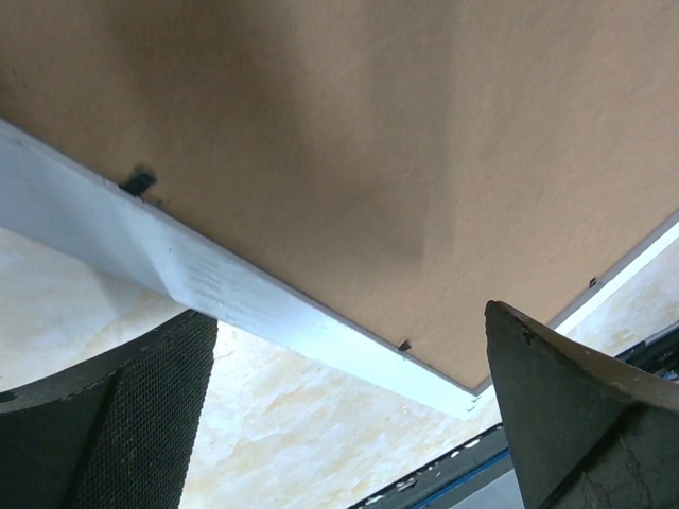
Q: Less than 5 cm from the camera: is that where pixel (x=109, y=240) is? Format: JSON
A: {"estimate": false}
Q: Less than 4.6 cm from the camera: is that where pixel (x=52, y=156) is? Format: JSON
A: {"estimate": false}
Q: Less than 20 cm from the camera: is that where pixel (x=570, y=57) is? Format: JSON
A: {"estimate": true}
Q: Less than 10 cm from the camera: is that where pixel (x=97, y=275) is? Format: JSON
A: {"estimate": false}
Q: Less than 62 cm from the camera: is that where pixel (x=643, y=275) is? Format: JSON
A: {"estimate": true}
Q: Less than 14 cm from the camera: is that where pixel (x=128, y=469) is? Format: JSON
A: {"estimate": true}
